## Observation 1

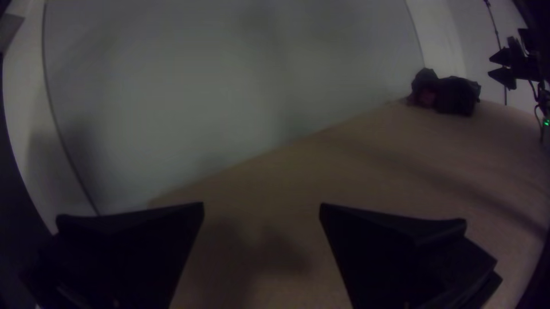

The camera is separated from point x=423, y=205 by 0.186 m.
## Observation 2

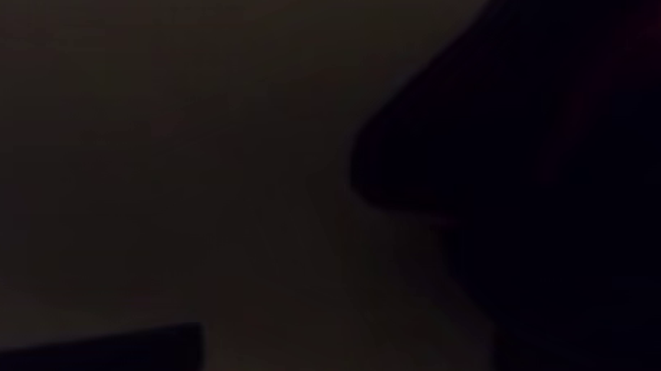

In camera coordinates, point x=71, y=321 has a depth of 0.197 m.
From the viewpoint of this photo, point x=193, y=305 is 0.200 m away.
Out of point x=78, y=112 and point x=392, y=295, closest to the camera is point x=392, y=295.
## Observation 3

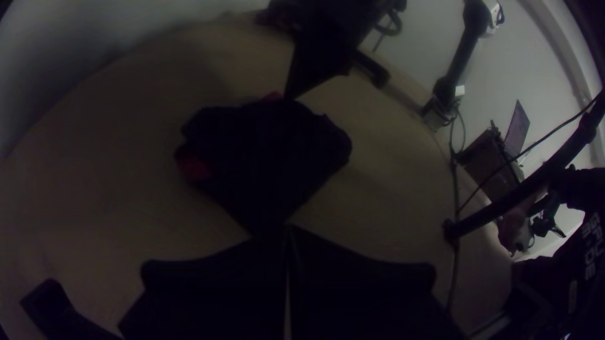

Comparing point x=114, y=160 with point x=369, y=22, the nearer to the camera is point x=369, y=22.
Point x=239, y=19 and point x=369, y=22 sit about 0.530 m from each other.
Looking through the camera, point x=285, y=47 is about 0.481 m away.
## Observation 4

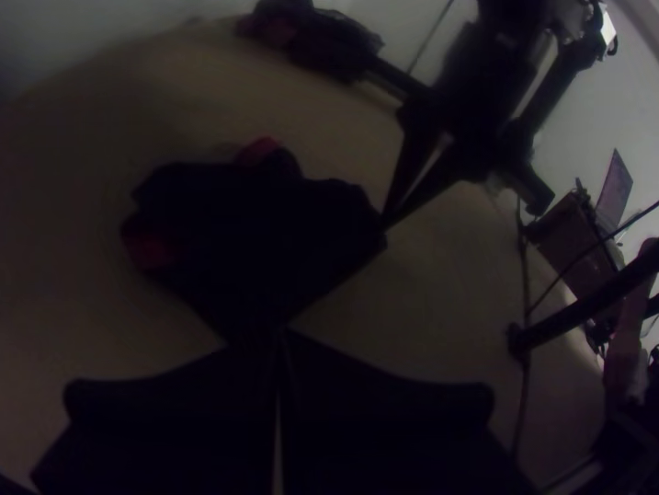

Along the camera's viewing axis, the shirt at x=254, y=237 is 0.246 m out.
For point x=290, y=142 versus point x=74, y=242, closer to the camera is point x=74, y=242.
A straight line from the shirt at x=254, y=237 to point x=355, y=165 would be 0.204 m long.
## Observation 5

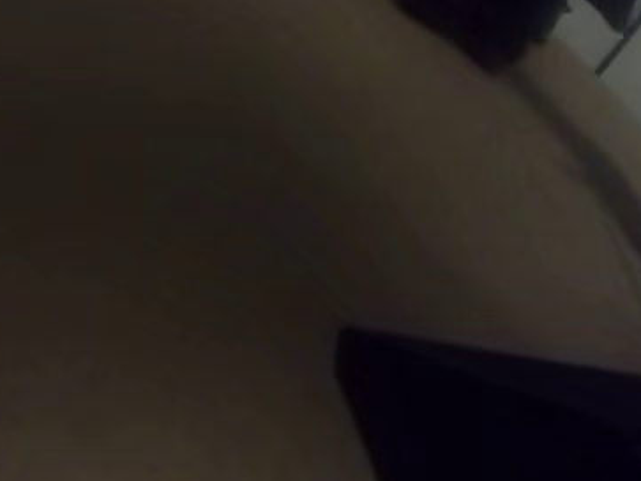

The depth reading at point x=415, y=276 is 0.410 m.
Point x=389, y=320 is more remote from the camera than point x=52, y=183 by 0.060 m.
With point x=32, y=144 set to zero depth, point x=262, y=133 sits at 0.092 m.
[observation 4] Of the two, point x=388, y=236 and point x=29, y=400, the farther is point x=388, y=236.
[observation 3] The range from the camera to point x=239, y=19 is 0.535 m.
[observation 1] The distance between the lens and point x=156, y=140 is 0.593 m.
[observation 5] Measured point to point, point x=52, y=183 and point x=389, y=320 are 0.219 m apart.
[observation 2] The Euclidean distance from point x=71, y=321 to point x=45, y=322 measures 0.015 m.
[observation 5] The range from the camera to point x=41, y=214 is 0.305 m.
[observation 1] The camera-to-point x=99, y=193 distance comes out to 0.584 m.
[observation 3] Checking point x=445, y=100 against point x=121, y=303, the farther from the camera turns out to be point x=445, y=100.
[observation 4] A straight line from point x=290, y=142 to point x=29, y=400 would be 0.376 m long.
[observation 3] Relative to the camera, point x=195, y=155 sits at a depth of 0.215 m.
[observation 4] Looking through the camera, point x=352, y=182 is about 0.374 m away.
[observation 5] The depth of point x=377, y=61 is 0.539 m.
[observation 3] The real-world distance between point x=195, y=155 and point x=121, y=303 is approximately 0.179 m.
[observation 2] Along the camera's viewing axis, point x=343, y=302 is 0.199 m out.
